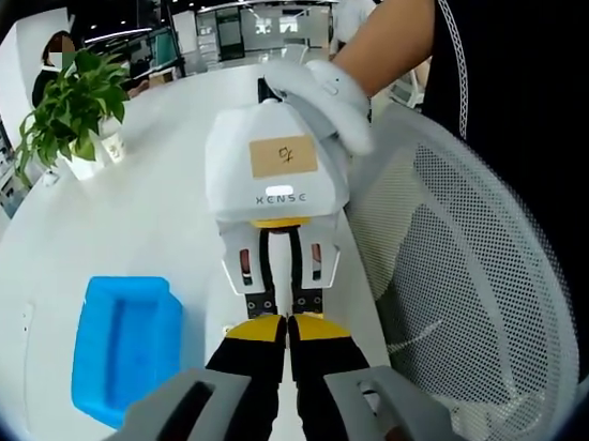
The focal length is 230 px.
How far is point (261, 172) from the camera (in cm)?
8.5
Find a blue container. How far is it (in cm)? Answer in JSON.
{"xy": [127, 345], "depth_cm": 18.0}
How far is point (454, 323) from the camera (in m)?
0.150
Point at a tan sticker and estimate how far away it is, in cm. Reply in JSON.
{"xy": [285, 155], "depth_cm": 8.5}
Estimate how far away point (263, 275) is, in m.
0.157
